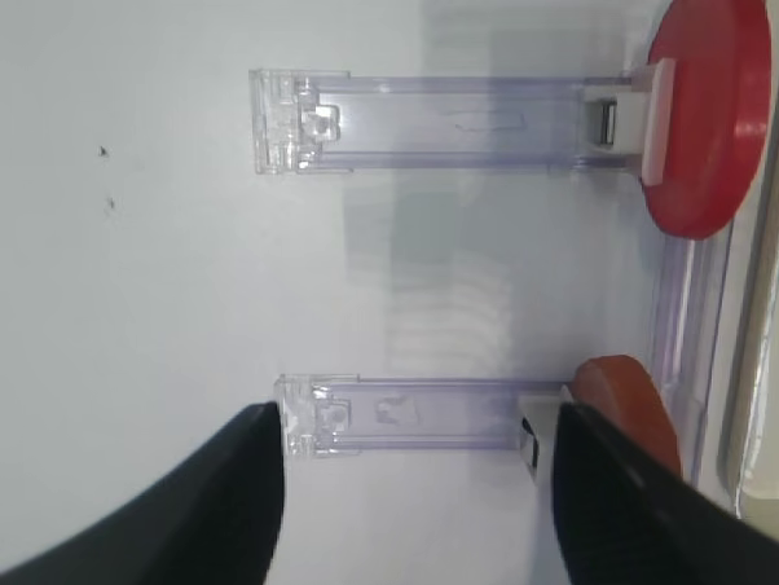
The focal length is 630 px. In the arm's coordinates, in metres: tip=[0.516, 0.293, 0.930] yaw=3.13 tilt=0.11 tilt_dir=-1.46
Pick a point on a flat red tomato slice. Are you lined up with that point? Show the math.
Flat red tomato slice: at (705, 117)
Going straight down, the gripper lands at: (419, 256)
Error right in the picture ≈ 0.083 m
Error up in the picture ≈ 0.056 m
Picture right, in the arm's axes = (cos(yaw), sin(yaw)) = (cos(3.13), sin(3.13)) = (-1.000, 0.012)
Picture up, in the arm's axes = (-sin(yaw), cos(yaw)) = (-0.012, -1.000)
Move = error right × picture right + error up × picture up = 0.083 × (-1.000, 0.012) + 0.056 × (-0.012, -1.000) = (-0.084, -0.055) m
New position = tip + move = (0.516, 0.293) + (-0.084, -0.055) = (0.432, 0.238) m
Length of the move = √((-0.084)² + (-0.055)²) = 0.100 m
Lined up (within 0.02 m)? 0.100 ≥ 0.02, so no
